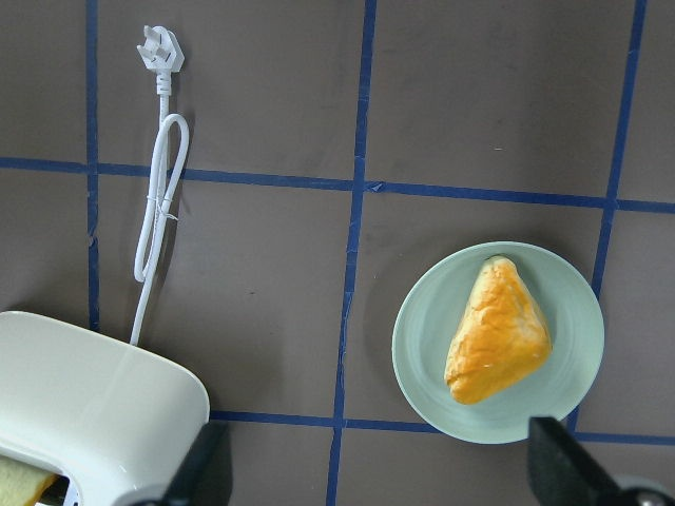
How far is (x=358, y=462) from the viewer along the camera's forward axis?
0.50 meters

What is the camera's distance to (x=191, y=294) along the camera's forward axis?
1.538 feet

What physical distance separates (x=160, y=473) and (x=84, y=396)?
83 mm

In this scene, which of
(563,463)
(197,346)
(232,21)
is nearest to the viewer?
(563,463)

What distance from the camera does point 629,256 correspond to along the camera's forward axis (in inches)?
18.28

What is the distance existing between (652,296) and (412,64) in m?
0.32

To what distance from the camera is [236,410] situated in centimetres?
49.1

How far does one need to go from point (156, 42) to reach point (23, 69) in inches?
5.06

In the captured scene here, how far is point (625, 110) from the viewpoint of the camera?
0.44 m

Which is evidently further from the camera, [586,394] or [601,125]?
[586,394]

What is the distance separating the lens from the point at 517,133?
17.43 inches

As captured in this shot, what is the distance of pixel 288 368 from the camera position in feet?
1.58

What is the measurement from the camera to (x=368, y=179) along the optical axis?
450 mm

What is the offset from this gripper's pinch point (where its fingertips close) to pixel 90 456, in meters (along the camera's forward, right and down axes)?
(0.169, -0.183, 0.080)

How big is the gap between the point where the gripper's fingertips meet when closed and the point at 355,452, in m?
0.37

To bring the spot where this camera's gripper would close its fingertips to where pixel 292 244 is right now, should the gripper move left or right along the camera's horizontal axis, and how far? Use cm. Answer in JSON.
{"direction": "left", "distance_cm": 5.9}

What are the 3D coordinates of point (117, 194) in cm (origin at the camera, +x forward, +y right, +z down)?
(45.3, -21.0, -5.2)

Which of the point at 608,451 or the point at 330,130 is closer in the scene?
the point at 330,130

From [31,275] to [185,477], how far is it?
1.449ft

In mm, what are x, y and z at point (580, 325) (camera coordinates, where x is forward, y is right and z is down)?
(461, 224, 71)

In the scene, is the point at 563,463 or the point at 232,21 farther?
the point at 232,21

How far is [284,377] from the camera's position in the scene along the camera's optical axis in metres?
0.48

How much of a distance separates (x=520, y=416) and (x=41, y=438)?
409 millimetres

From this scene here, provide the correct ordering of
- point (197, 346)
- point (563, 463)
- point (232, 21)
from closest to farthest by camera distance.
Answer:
point (563, 463) < point (232, 21) < point (197, 346)

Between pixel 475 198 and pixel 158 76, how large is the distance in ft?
0.99

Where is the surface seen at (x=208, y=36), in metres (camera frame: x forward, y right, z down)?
(0.426, -0.119, -0.187)

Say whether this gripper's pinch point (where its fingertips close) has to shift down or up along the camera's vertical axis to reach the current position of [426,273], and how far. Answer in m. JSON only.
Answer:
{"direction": "up", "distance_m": 0.038}
